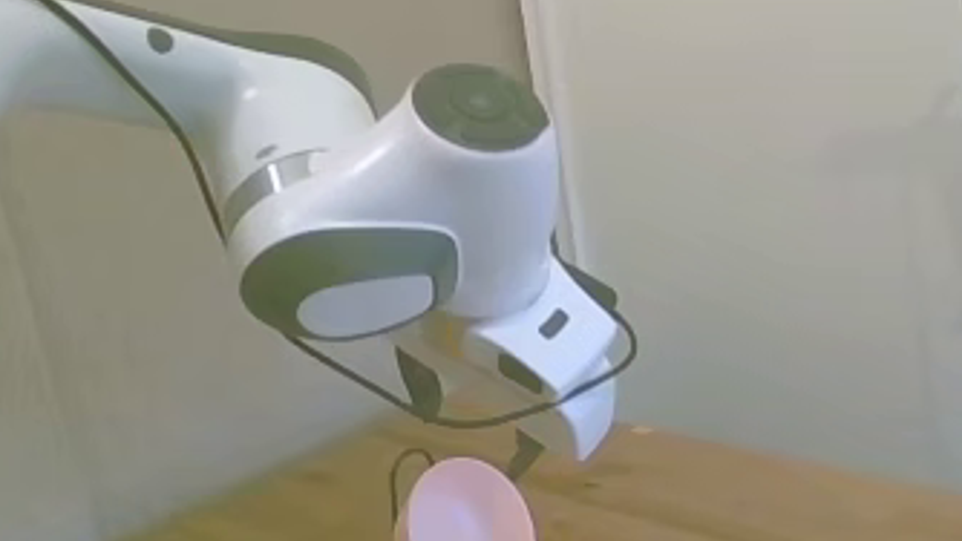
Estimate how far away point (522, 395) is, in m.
0.710
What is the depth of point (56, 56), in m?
0.525
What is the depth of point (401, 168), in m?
0.557
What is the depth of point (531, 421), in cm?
72.3
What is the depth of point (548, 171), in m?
0.588
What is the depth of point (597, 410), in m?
0.695
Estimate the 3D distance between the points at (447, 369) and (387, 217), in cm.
20.7
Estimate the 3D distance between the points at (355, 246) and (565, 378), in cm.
16.0
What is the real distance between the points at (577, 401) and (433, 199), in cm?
17.5
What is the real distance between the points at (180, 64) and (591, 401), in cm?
29.9
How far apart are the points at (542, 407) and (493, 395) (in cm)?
4.2
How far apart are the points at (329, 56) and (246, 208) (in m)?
0.115
